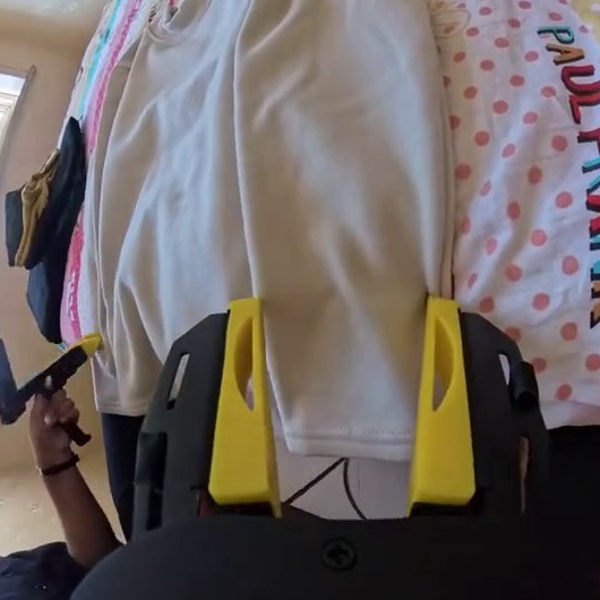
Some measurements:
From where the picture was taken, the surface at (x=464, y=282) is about 14.6 cm away.
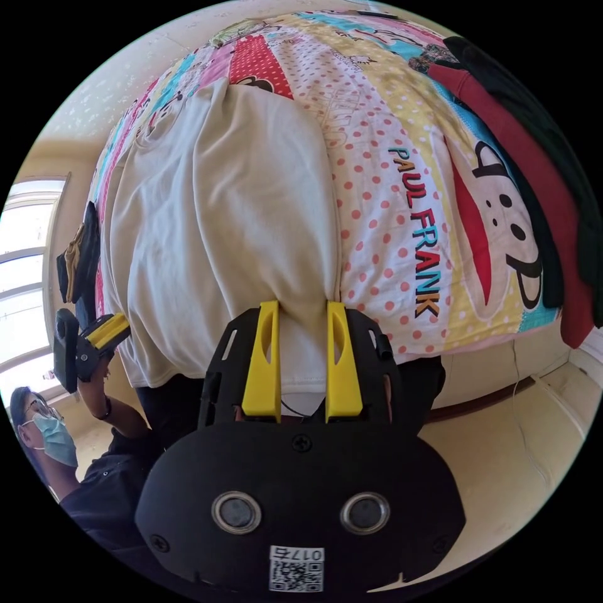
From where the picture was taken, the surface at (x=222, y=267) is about 15.9 cm away.
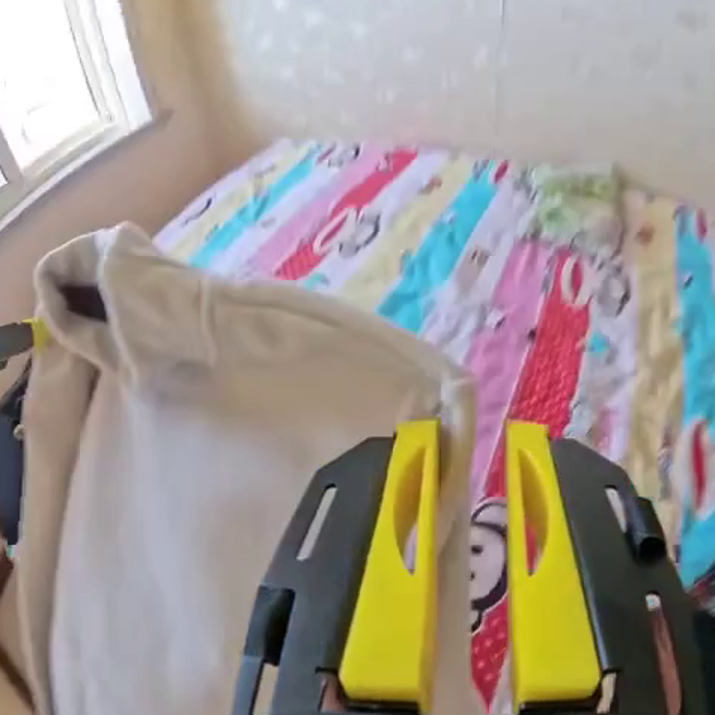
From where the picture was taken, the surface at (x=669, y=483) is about 53.5 cm away.
